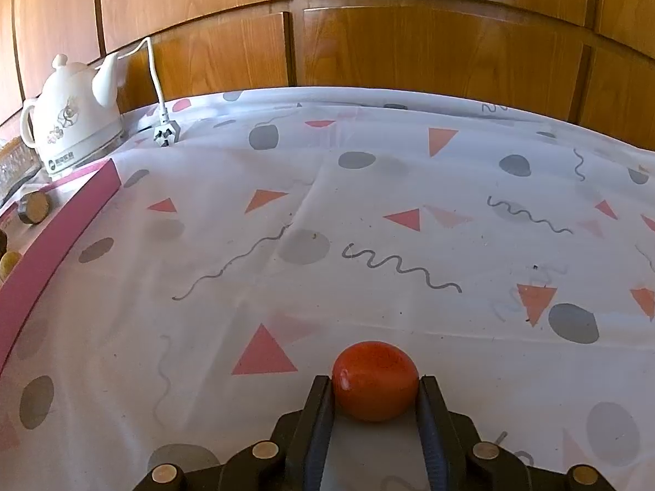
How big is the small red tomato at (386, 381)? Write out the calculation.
Physical size ≈ 2.9 cm
Endpoints: (332, 381), (418, 381)
Size in the image = 418 - 332 = 86 px
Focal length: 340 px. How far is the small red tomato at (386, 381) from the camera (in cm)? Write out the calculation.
Depth = focal length × physical size / size in the image = 340 × 2.9 / 86 = 11.5 cm
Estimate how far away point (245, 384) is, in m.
0.124
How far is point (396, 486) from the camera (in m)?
0.099
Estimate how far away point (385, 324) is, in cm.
15.0
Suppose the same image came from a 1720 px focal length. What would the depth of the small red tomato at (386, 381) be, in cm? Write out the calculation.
Depth = focal length × physical size / size in the image = 1720 × 2.9 / 86 = 58.0 cm
